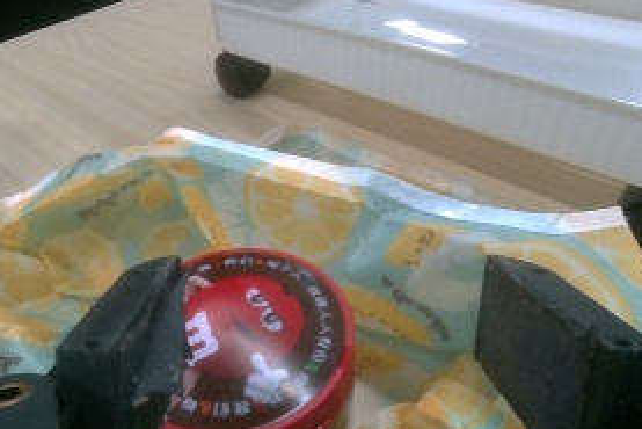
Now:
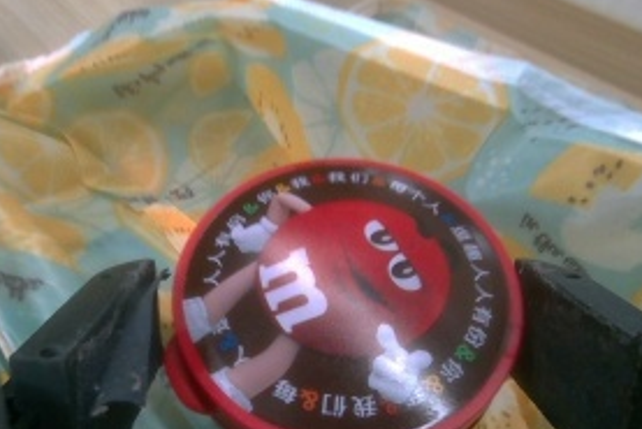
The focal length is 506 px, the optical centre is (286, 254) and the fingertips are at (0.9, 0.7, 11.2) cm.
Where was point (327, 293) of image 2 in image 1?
[218, 338]
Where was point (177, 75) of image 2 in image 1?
[129, 198]
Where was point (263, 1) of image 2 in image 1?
[183, 142]
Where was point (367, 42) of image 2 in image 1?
[258, 165]
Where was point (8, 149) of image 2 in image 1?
out of view
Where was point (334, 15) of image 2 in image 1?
[236, 147]
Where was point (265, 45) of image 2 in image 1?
[189, 172]
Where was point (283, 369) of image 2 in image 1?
[188, 390]
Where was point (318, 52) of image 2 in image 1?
[225, 175]
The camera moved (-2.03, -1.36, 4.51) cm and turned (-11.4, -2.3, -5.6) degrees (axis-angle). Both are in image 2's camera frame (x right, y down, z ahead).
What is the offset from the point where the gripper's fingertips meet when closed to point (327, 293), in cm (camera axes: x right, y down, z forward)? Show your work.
Same point in image 1: (218, 338)
Lens distortion: small
Corrected for the turn = (218, 338) rotated by (11.4, 2.3, 5.6) degrees = (236, 231)
Disparity in x = 236 − 327 = -91 px
Pixels from centre = 236 − 286 = -50 px
Depth = (focal length × move right − pixels from centre × move ahead) / disparity = (506 × (-2.03) − (-50) × 4.51) / (-91) = (-1027.18 − (-225.5)) / (-91) = -801.68 / (-91) = 8.8 cm
Right of the camera = (x − centre x) × depth / focal length = (327 − 286) × 8.8 / 506 = 0.7 cm
Down from the camera = (y − centre y) × depth / focal length = (293 − 254) × 8.8 / 506 = 0.7 cm
From the fingertips = (right, down, depth) − fingertips = (0.7, 0.7, 8.8) − (0.9, 0.7, 11.2) = (-0.2, 0.0, -2.4) cm
Is that point where the fingertips would close? yes
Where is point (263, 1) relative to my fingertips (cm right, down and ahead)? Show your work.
Same point in image 1: (183, 142)
Lens distortion: small
Corrected for the turn = (183, 142) rotated by (11.4, 2.3, 5.6) degrees = (215, 22)
Disparity in x = 215 − 263 = -48 px
Pixels from centre = 215 − 286 = -71 px
Depth = (focal length × move right − pixels from centre × move ahead) / disparity = (506 × (-2.03) − (-71) × 4.51) / (-48) = (-1027.18 − (-320.21)) / (-48) = -706.97 / (-48) = 14.7 cm
Right of the camera = (x − centre x) × depth / focal length = (263 − 286) × 14.7 / 506 = -0.7 cm
Down from the camera = (y − centre y) × depth / focal length = (1 − 254) × 14.7 / 506 = -7.3 cm
From the fingertips = (right, down, depth) − fingertips = (-0.7, -7.3, 14.7) − (0.9, 0.7, 11.2) = (-1.6, -8.0, 3.5) cm
Is that point where the fingertips would close? no
